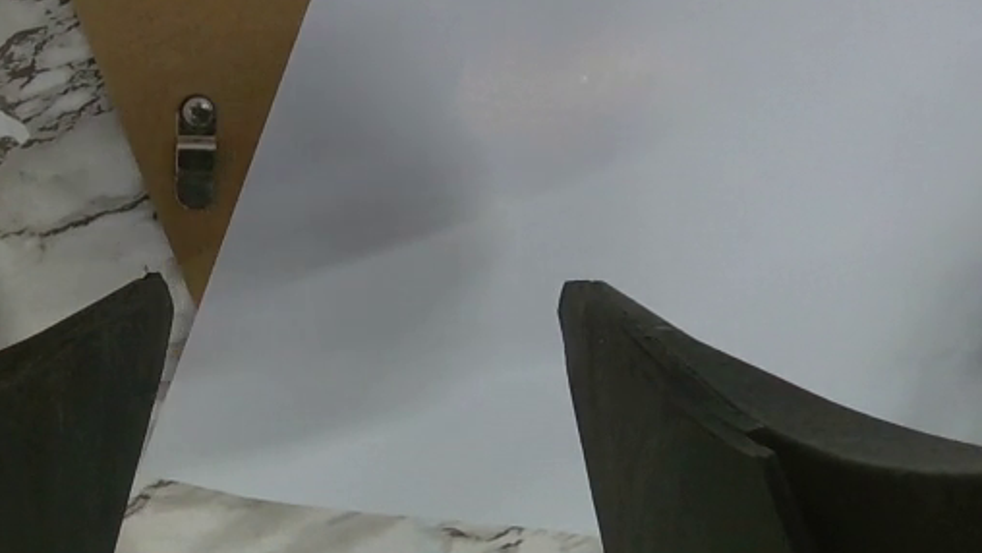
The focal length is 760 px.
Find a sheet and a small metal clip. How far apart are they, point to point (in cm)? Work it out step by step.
Sheet: at (662, 22), depth ≈ 16.7 cm
Small metal clip: at (198, 113), depth ≈ 14.9 cm
Difference in the image plane ≈ 10.0 cm
Depth difference = 16.7 - 14.9 = 1.8 cm
Straight-line distance = √(difference in the image plane² + depth difference²) = √(10.0² + 1.8²) = 10.2 cm
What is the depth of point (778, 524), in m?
0.07
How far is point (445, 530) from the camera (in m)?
0.22
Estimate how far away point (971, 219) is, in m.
0.22
